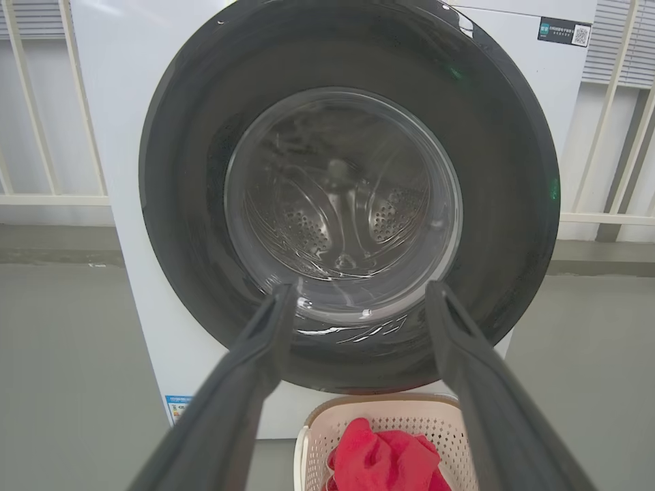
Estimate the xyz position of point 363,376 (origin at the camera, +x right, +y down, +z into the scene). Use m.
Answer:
(0.054, 0.195, 0.483)

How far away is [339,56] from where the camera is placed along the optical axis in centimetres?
37.3

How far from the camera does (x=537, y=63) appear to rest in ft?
1.222

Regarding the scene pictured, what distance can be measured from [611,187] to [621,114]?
0.287 m

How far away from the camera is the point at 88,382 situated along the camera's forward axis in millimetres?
717

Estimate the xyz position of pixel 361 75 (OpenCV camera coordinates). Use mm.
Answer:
(41, -196, 389)

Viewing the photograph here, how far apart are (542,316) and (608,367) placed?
0.257 m

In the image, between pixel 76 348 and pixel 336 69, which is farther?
pixel 76 348

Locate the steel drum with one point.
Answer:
(339, 204)

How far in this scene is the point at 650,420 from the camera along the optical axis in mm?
685

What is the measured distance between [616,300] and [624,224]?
35.4 centimetres

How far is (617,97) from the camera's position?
116.0cm

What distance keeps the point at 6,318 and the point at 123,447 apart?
57.4 centimetres

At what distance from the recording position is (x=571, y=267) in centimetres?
135.2

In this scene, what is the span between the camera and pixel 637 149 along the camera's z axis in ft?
3.917

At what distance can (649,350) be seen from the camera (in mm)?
937

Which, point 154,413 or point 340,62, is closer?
point 340,62

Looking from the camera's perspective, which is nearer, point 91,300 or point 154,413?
point 154,413
